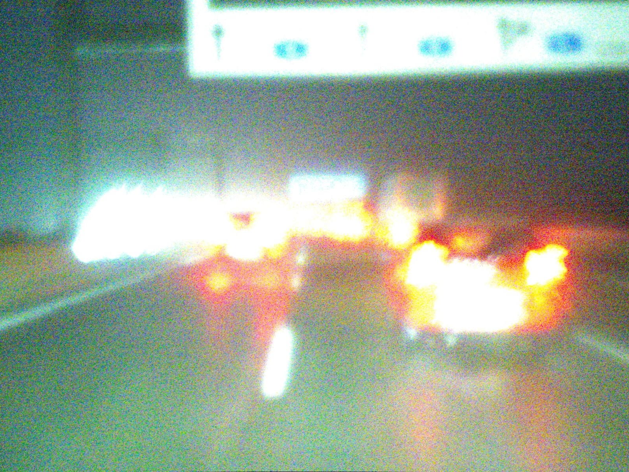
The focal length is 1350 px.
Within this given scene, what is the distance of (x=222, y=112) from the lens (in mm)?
36502

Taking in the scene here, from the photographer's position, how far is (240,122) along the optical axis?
36614mm

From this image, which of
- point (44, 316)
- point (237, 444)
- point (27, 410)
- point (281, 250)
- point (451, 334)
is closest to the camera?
point (237, 444)

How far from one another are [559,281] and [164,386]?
3884mm

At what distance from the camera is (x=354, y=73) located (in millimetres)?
36407

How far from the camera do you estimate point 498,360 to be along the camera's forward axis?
1270cm

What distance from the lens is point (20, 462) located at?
819 centimetres

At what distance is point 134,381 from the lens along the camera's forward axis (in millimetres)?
12117

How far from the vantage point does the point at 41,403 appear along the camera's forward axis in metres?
10.7

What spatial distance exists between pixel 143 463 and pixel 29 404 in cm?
256

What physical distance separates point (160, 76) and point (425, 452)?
94.6 feet

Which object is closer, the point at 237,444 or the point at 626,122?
the point at 237,444

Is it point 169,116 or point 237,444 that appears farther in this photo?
point 169,116

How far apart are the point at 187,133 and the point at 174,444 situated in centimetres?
2805

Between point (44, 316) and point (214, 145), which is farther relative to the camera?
point (214, 145)

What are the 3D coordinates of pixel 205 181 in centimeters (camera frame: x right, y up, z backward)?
(-295, 148, -3658)

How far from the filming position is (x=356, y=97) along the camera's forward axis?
1438 inches

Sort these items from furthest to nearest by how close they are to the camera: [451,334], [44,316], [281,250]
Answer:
[281,250] > [44,316] > [451,334]

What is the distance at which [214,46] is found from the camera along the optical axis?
3641 centimetres

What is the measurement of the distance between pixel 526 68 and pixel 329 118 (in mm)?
5465

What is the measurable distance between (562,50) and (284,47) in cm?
749

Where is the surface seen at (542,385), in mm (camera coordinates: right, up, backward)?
(2132, -1392, -12649)

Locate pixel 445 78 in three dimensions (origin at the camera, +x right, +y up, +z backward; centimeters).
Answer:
(354, 421, -3639)
